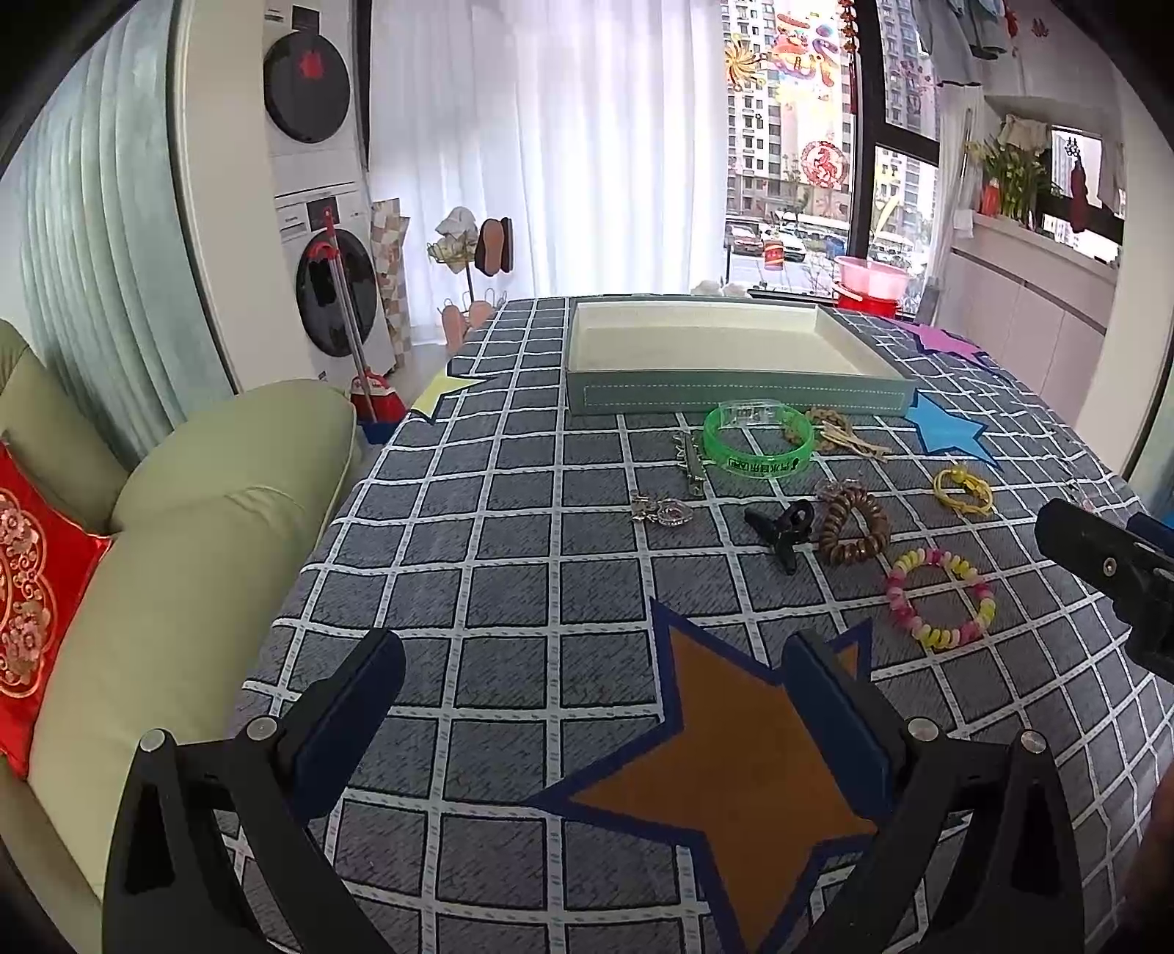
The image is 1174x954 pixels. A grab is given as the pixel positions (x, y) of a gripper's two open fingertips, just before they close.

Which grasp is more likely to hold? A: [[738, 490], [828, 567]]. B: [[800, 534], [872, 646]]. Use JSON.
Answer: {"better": "A", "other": "finger_hits_object"}

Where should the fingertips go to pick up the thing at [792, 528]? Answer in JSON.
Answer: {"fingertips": [[756, 489], [807, 580]]}

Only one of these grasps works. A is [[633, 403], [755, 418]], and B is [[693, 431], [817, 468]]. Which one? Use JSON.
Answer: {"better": "B", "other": "finger_hits_object"}

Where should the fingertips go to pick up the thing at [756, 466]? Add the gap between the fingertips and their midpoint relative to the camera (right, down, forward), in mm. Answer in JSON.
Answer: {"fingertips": [[690, 429], [822, 456]], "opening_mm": 90, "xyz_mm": [108, -39, 280]}

